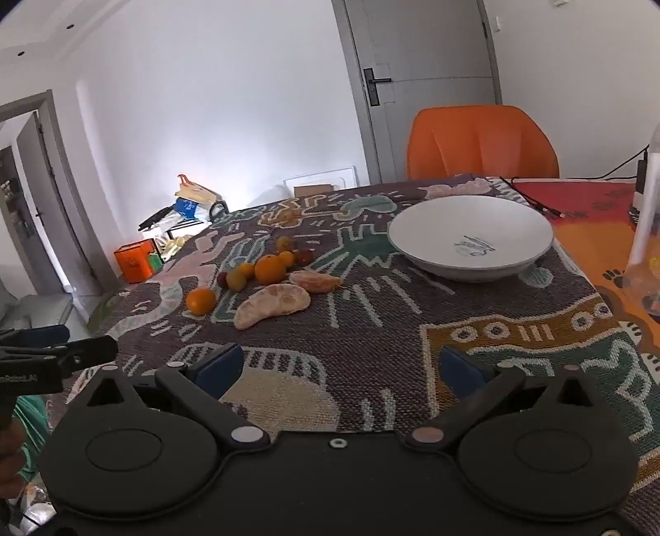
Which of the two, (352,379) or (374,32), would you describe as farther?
(374,32)

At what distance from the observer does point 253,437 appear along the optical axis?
5.5cm

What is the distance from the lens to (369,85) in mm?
1534

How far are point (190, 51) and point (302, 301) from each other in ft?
6.95

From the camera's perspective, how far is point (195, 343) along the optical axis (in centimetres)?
31.2

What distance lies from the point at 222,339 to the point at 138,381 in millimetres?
248

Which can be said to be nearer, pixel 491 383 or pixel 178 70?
pixel 491 383

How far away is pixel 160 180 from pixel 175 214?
380 mm

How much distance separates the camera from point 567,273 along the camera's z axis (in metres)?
0.26

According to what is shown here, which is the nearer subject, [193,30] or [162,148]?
[193,30]

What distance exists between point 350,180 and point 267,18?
119.8 centimetres

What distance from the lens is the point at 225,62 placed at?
152.3 centimetres

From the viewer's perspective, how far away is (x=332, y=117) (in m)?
1.67

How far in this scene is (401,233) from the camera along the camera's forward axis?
377 mm

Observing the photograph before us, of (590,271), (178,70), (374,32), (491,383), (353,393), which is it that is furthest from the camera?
(178,70)

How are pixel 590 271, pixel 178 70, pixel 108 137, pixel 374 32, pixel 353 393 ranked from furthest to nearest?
pixel 108 137 > pixel 178 70 > pixel 374 32 > pixel 590 271 > pixel 353 393

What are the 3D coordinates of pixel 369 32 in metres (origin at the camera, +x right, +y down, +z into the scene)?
(0.178, -1.372, 1.358)

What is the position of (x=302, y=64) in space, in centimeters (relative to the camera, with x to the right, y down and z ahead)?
(-21.3, -123.3, 150.7)

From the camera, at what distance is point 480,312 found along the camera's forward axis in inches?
10.37

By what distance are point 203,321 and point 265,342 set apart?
0.11m

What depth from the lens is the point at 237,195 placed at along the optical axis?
6.602ft

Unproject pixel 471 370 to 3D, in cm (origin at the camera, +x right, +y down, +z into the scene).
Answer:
(4.6, 3.4, 9.6)

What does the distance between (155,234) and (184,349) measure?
2.16 m
